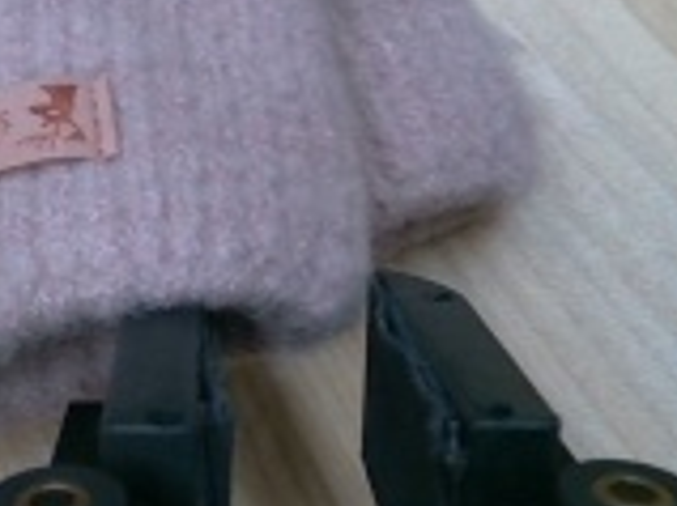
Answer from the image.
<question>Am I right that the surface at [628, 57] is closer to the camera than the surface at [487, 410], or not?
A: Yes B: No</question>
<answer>B: No</answer>
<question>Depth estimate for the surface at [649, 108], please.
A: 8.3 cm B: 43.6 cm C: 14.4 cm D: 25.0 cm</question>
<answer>C: 14.4 cm</answer>
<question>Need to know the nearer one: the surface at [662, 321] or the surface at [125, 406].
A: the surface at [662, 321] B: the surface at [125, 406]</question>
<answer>B: the surface at [125, 406]</answer>
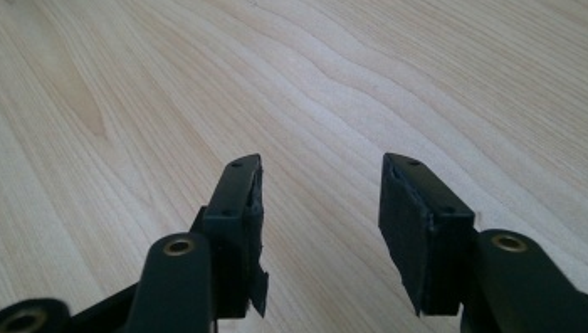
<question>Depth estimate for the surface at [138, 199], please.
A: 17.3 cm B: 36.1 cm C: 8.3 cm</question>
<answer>A: 17.3 cm</answer>
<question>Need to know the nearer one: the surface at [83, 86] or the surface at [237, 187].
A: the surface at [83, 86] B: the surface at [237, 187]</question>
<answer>B: the surface at [237, 187]</answer>
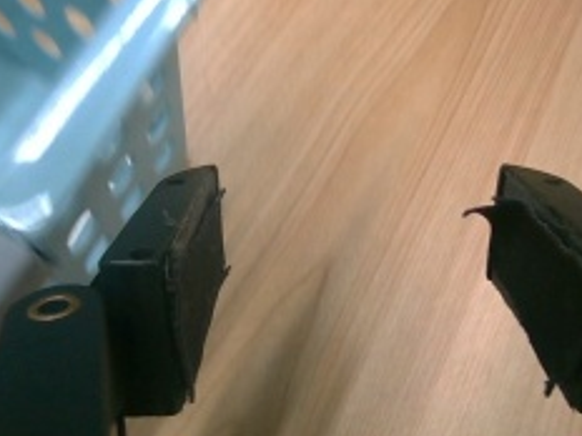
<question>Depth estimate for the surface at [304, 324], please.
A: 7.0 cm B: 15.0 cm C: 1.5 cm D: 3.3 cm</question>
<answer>B: 15.0 cm</answer>
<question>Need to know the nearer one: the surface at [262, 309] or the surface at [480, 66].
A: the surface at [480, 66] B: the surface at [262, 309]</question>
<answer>B: the surface at [262, 309]</answer>
